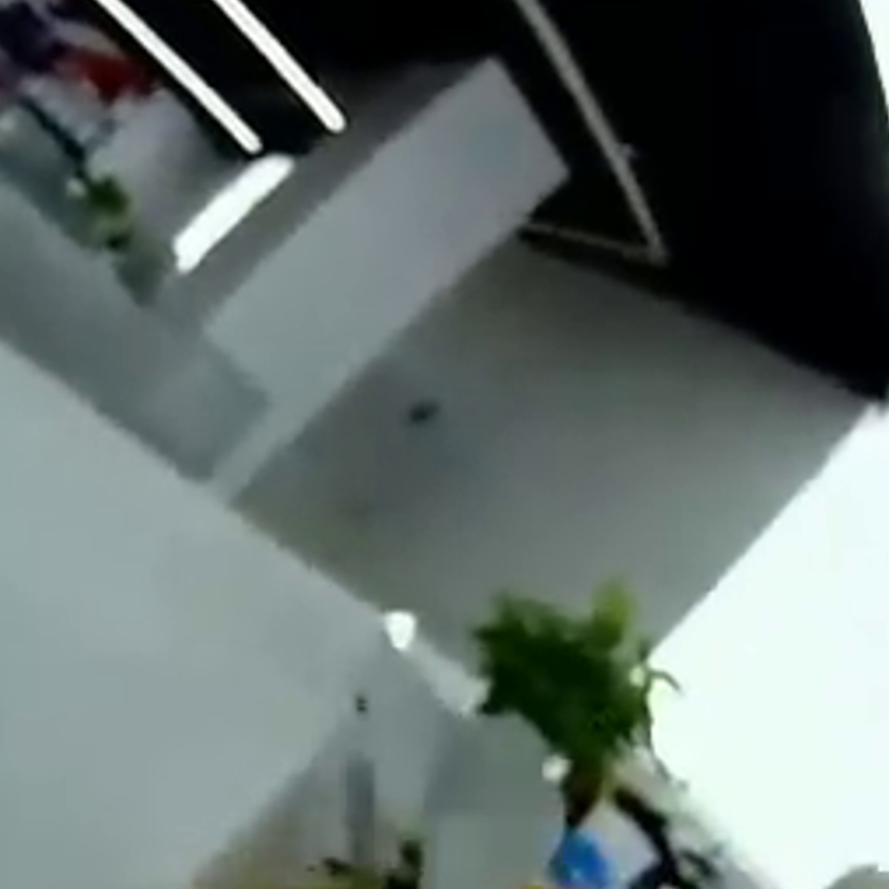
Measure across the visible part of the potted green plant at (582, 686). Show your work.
Actual size ≈ 31.2 cm
Endpoints: (512, 597), (629, 746)
Apparent size = √((629 - 512)² + (746 - 597)²) = 189 px
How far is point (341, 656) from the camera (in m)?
1.156
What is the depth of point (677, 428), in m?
2.821
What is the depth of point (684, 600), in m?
2.525
